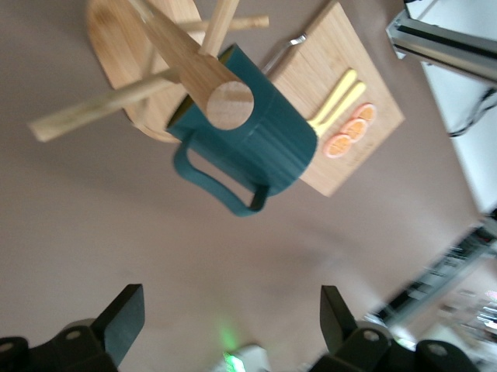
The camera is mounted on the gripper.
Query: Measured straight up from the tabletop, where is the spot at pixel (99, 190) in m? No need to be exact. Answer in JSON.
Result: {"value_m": 0.00}
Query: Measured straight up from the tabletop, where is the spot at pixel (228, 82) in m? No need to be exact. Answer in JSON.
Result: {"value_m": 0.29}
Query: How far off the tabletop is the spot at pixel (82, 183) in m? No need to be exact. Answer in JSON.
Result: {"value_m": 0.00}
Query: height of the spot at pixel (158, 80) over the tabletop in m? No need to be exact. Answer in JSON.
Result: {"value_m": 0.25}
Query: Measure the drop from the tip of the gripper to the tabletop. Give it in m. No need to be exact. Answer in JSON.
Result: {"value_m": 0.33}
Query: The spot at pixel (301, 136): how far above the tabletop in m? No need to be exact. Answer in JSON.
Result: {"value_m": 0.26}
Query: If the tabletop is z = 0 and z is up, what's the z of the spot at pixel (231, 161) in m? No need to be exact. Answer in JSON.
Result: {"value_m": 0.25}
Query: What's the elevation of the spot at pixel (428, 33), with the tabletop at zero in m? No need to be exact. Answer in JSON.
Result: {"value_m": 0.07}
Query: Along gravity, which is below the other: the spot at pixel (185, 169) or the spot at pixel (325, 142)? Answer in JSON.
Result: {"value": "spot at pixel (325, 142)"}
